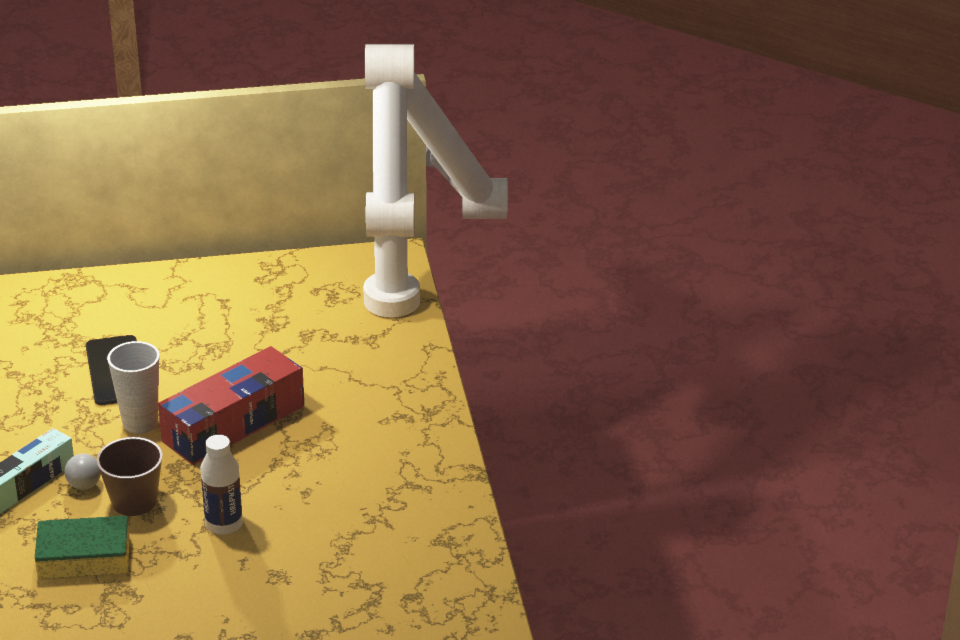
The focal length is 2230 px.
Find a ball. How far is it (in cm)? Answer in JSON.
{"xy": [82, 471], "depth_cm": 295.6}
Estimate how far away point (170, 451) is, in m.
3.055
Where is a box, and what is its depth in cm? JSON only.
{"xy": [232, 403], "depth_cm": 303.1}
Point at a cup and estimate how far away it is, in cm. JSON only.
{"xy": [136, 384], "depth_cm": 302.7}
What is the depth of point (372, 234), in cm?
324.4
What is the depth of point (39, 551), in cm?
283.0
